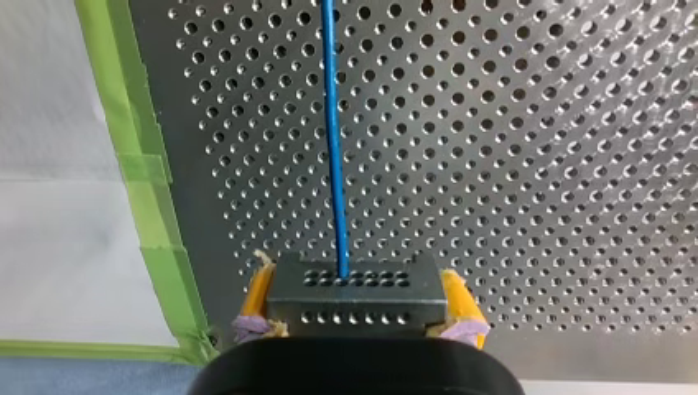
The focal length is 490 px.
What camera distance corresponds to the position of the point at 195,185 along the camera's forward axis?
40.8cm

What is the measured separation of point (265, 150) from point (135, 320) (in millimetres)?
250

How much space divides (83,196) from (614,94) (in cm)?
42.5

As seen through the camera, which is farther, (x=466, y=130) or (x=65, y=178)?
(x=65, y=178)

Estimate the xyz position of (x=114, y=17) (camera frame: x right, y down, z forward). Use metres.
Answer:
(-0.164, -0.135, 0.346)

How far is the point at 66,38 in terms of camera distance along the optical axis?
1.180ft

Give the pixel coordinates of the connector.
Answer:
[354,300]

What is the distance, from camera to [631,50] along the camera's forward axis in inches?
12.36

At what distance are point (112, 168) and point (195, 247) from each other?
0.094 m

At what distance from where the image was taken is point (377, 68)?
0.340 m

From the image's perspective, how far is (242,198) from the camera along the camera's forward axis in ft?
1.339

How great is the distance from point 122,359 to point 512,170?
0.457m

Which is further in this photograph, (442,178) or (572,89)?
(442,178)

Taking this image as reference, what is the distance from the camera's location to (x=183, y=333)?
1.647ft

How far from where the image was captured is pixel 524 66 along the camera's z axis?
0.330 metres

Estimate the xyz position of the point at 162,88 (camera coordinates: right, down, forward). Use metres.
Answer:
(-0.140, -0.091, 0.368)

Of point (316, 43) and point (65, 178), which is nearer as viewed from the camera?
point (316, 43)

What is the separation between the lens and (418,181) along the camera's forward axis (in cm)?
38.0
